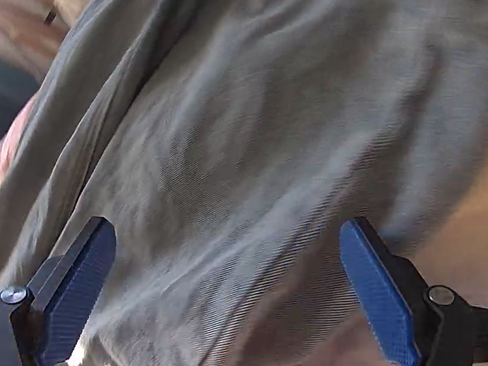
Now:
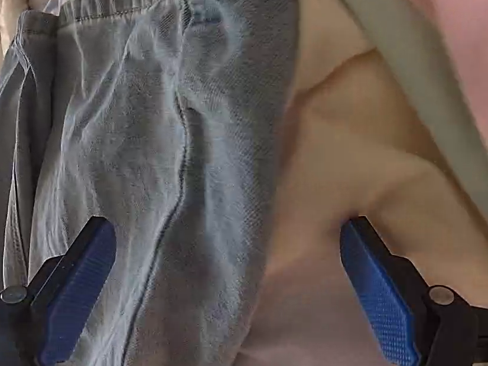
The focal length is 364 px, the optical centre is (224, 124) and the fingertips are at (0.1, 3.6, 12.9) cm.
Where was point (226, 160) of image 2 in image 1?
[464, 98]
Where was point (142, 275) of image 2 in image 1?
[305, 197]
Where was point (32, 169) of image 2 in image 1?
[146, 70]
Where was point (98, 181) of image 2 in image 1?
[271, 92]
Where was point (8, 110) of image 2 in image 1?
[132, 5]
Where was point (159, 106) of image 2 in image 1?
[376, 38]
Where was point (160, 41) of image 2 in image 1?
out of view
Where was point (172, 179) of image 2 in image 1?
[369, 109]
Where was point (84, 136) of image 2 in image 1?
[266, 43]
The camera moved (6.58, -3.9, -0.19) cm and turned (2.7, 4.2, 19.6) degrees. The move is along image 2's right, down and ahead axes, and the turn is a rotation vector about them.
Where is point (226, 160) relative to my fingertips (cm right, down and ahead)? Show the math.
Same point in image 1: (464, 98)
Lens distortion: too large to triangulate
Estimated depth ≈ 11.1 cm
Right of the camera = (x - centre x) * depth / focal length = (226 - 224) * 11.1 / 364 = 0.1 cm
Down from the camera = (y - centre y) * depth / focal length = (160 - 124) * 11.1 / 364 = 1.1 cm
Offset = (right, down, depth) - fingertips = (0.1, 1.1, 11.1) - (0.1, 3.6, 12.9) = (0.0, -2.5, -1.8) cm
Between the fingers? no
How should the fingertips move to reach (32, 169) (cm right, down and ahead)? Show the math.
Same point in image 1: (146, 70)
Lens distortion: too large to triangulate
Estimated depth ≈ 25.2 cm
Right of the camera ≈ -14.8 cm
Down from the camera ≈ 3.5 cm
Offset = (right, down, depth) - fingertips = (-14.8, 3.5, 25.2) - (0.1, 3.6, 12.9) = (-14.9, -0.1, 12.3) cm
Between the fingers? no
